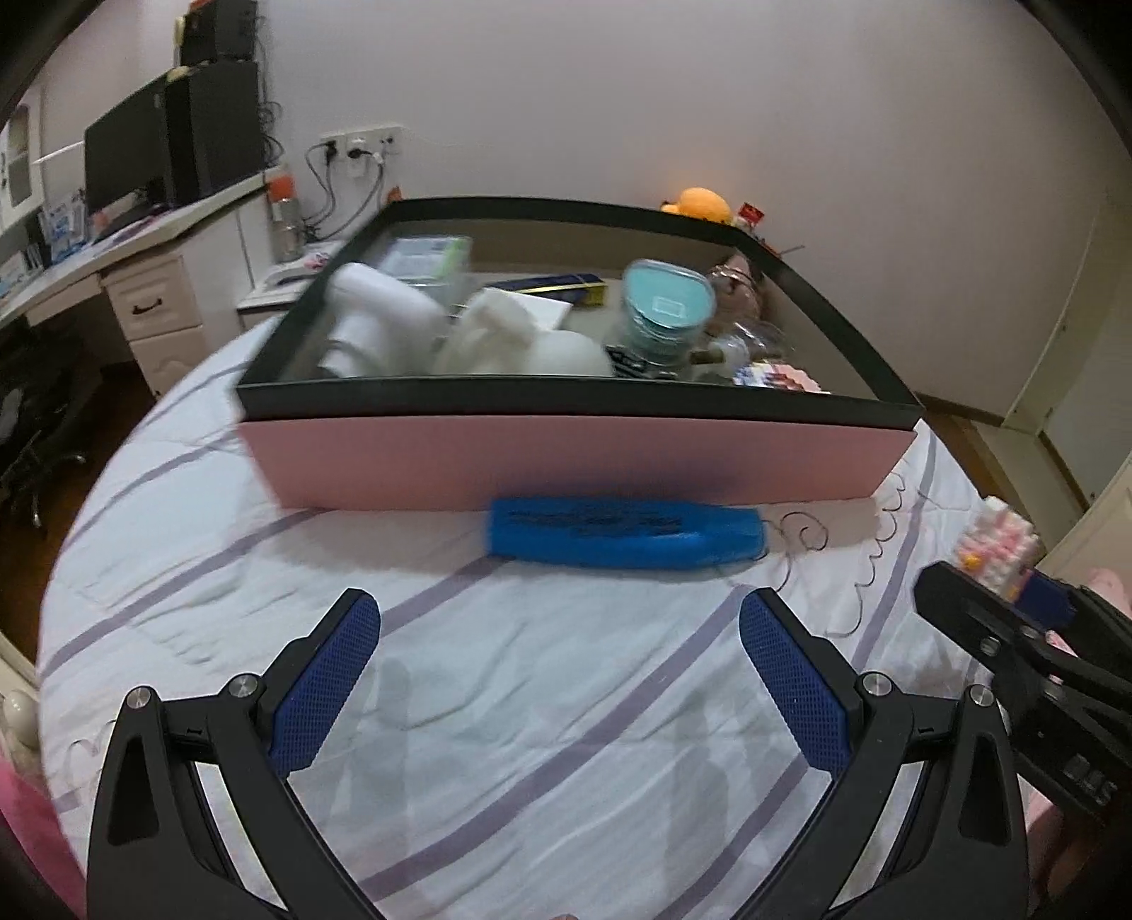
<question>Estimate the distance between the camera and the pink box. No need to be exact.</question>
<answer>approximately 14 cm</answer>
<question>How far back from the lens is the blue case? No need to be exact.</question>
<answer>approximately 15 cm</answer>
